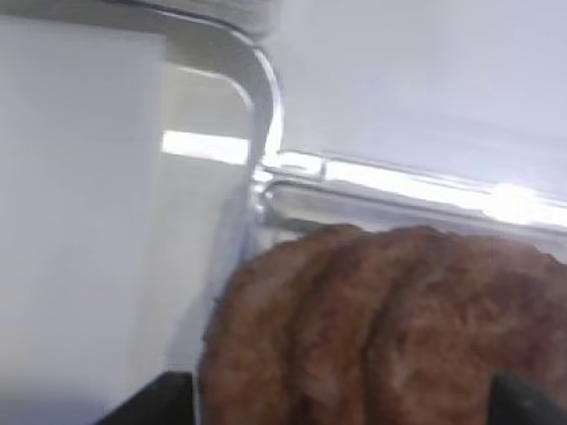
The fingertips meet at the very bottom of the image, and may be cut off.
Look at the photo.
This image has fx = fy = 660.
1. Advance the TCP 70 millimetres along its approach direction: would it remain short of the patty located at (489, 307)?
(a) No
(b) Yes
(b)
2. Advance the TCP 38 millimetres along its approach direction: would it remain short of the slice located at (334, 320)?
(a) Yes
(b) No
(a)
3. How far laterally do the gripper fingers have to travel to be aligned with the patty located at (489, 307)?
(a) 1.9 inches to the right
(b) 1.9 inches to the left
(a)
